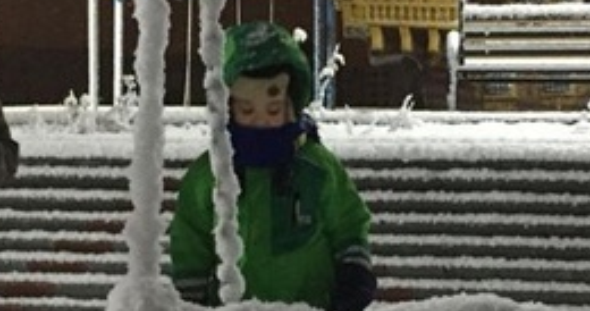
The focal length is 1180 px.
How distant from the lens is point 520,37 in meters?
11.6

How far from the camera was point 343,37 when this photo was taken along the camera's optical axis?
479 inches

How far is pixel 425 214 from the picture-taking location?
7022mm

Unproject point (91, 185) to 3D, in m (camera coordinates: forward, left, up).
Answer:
(7.55, 1.29, -0.19)

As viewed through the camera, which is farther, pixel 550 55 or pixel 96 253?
pixel 550 55

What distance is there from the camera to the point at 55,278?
7304 millimetres

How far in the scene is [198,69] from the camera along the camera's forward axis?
12869mm

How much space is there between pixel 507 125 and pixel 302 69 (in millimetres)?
6525

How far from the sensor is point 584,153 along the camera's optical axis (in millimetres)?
6978

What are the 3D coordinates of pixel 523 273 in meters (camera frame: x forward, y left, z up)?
(6.85, -1.33, -0.69)

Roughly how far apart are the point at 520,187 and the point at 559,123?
8.14ft

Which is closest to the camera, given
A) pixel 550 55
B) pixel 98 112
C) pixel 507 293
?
pixel 507 293

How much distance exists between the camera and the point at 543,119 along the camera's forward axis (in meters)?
9.75

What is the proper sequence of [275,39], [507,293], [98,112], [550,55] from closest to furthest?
[275,39]
[507,293]
[98,112]
[550,55]

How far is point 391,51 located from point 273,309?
10631 millimetres

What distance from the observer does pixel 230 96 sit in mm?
3113

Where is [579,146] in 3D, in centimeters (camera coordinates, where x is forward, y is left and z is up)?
(702, -171, 5)

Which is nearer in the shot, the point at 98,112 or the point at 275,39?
the point at 275,39

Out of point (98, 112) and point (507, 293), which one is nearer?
point (507, 293)

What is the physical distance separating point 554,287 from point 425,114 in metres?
3.50

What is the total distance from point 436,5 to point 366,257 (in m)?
9.70

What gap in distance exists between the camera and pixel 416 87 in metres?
12.8

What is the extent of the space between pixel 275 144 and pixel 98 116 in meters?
5.72
